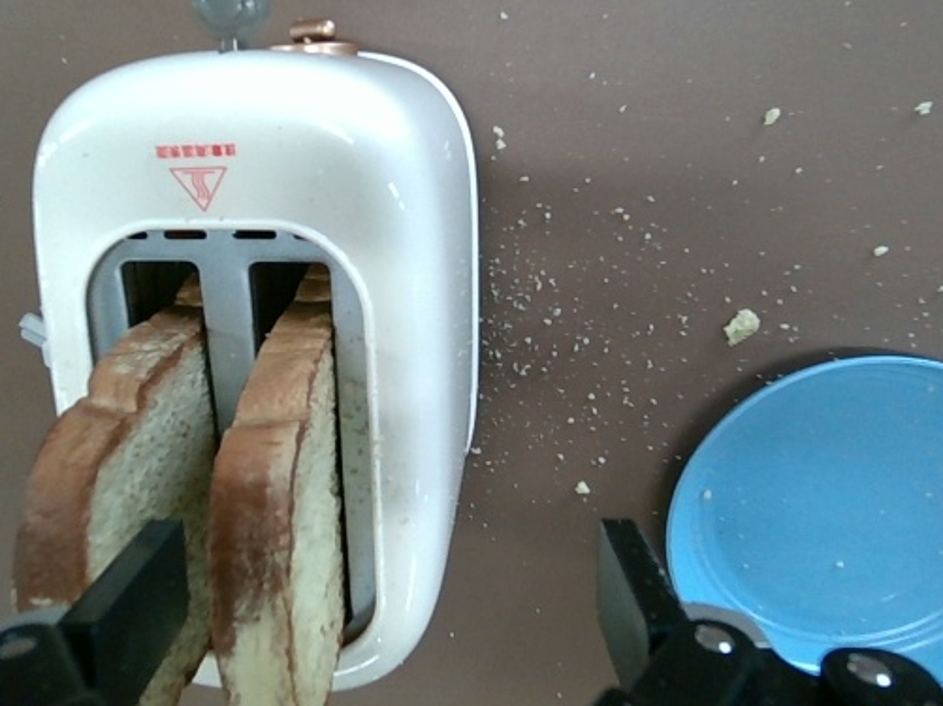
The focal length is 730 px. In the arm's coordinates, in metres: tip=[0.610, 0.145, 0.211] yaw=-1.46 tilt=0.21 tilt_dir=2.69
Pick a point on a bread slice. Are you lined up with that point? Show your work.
Bread slice: at (275, 490)
Spot straight below the gripper: (430, 403)
Offset right in the picture ≈ -0.028 m
Offset up in the picture ≈ 0.008 m, after correcting for the viewing angle (in raw pixels, the point is below the landing spot)
Picture right, in the arm's axes = (cos(yaw), sin(yaw)) = (cos(-1.46), sin(-1.46)) = (0.111, -0.994)
Picture up, in the arm's axes = (-sin(yaw), cos(yaw)) = (0.994, 0.111)
Move = offset right * picture right + offset up * picture up = -0.028 * (0.111, -0.994) + 0.008 * (0.994, 0.111) = (0.005, 0.029) m
Goal = tip + move = (0.610, 0.145) + (0.005, 0.029) = (0.615, 0.174) m
Distance to move = sqrt(0.005^2 + 0.029^2) = 0.029 m
Lined up (within 0.02 m)? 0.029 >= 0.02, so no
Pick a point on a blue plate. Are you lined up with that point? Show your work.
Blue plate: at (853, 509)
Spot straight below the gripper: (430, 403)
Offset right in the picture ≈ 0.203 m
Offset up in the picture ≈ -0.130 m
Picture right, in the arm's axes = (cos(yaw), sin(yaw)) = (cos(-1.46), sin(-1.46)) = (0.111, -0.994)
Picture up, in the arm's axes = (-sin(yaw), cos(yaw)) = (0.994, 0.111)
Move = offset right * picture right + offset up * picture up = 0.203 * (0.111, -0.994) + (-0.130) * (0.994, 0.111) = (-0.107, -0.216) m
Goal = tip + move = (0.610, 0.145) + (-0.107, -0.216) = (0.503, -0.071) m
Distance to move = sqrt((-0.107)^2 + (-0.216)^2) = 0.241 m
Lined up (within 0.02 m)? 0.241 >= 0.02, so no
